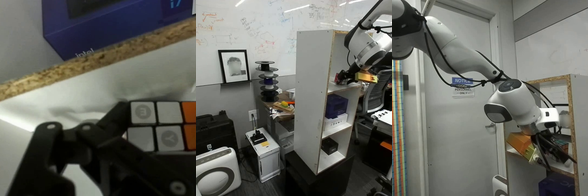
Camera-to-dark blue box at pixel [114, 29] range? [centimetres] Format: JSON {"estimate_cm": 23.9}
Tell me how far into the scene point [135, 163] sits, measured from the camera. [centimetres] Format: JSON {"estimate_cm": 7.8}
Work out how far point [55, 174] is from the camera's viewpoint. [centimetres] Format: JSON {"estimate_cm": 8.3}
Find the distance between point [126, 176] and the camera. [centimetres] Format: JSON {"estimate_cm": 8.1}
